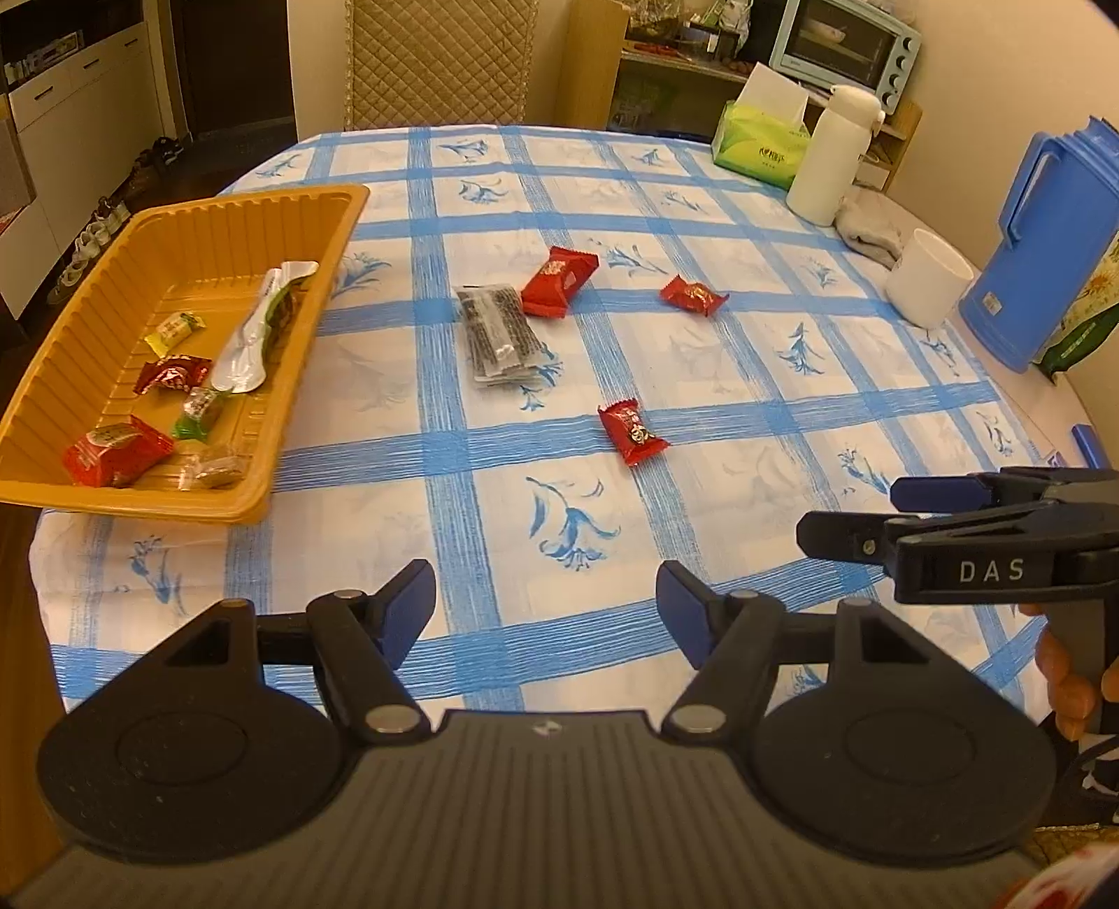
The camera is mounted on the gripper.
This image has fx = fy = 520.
Does a push to the left in the image carry the white cup toward or away from the small red candy seen at (692, 296)?

Toward.

If this photo were printed on thin paper and viewed from the printed side, on which side would the white cup be: right or left?

Right.

Would a gripper starting at the left edge of the image have less or more risk of hitting the orange tray seen at (319, 209) than one at the right edge?

More.

